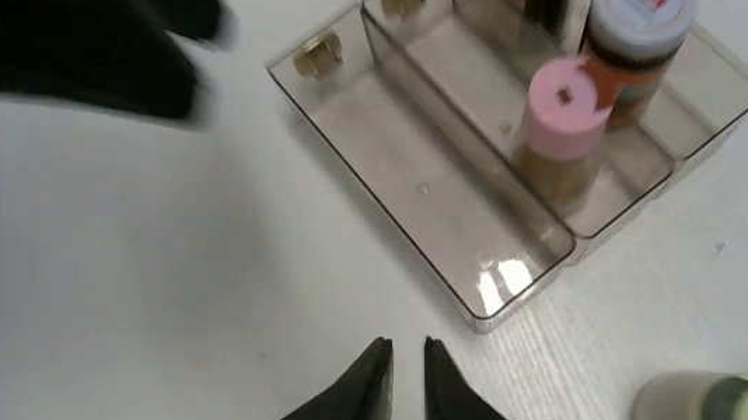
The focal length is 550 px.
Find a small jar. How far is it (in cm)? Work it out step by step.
Position in the image: (563, 122)
Opposite edges: (522, 126), (599, 142)
Span in pixels = √((599 − 522)² + (142 − 126)²) = 79 px
True span ≈ 4.4 cm
Distance = focal length × true span ÷ span in pixels = 550 × 4.4 ÷ 79 = 30.6 cm
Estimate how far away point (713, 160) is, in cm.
39.8
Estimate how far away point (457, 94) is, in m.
0.426
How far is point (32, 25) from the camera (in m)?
0.118
